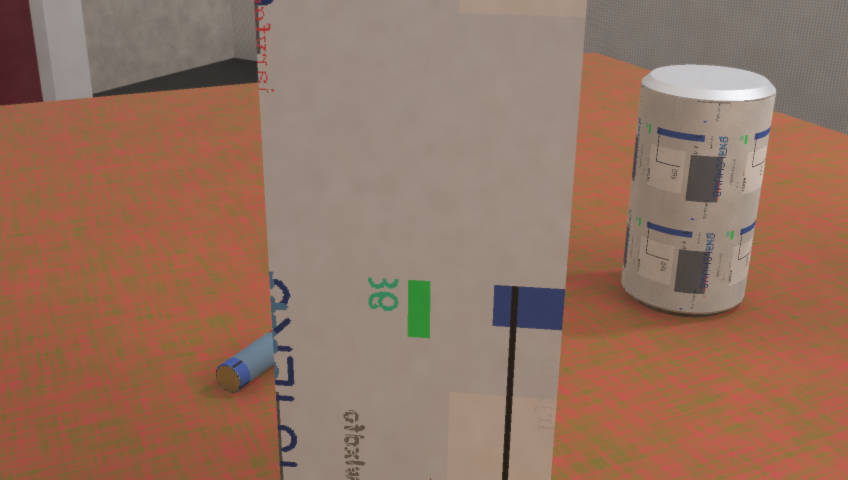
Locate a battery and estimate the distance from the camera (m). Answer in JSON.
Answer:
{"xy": [246, 364], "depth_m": 0.429}

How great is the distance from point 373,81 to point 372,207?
33 millimetres

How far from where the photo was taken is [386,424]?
0.271 meters

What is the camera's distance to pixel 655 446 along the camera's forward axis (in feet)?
1.296

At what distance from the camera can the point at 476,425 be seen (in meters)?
0.268

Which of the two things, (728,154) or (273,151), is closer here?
(273,151)

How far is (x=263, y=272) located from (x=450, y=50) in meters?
0.343

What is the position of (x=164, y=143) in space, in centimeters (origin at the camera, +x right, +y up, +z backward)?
(-21.3, 7.9, -78.2)

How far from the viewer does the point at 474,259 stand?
0.248m

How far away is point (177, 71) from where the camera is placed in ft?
13.624

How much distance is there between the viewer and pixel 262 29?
232 mm

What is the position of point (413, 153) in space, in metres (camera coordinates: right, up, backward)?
(-0.003, 0.022, -0.239)

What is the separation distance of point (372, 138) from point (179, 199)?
1.475ft

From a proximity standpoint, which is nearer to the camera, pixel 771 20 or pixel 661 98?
pixel 661 98

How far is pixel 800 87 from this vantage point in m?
3.205

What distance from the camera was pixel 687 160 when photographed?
47.0 cm

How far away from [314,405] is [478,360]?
0.163ft

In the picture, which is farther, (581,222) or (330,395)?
(581,222)
